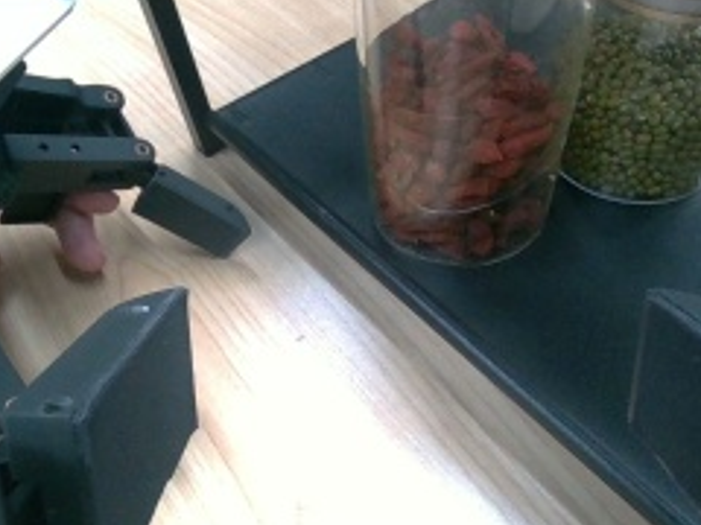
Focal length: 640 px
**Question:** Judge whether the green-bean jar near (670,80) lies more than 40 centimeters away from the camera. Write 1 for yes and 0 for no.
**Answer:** 0

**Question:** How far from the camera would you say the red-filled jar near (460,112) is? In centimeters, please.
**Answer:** The red-filled jar near (460,112) sits about 17.4 centimeters away.

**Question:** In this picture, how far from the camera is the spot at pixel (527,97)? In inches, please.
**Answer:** I'd say 6.8 inches.

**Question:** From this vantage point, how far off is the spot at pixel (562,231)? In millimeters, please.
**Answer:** It's about 226 millimeters away.

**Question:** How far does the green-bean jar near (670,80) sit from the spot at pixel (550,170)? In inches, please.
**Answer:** They're about 1.8 inches apart.

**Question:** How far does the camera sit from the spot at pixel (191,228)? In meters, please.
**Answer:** 0.240 meters from the camera.

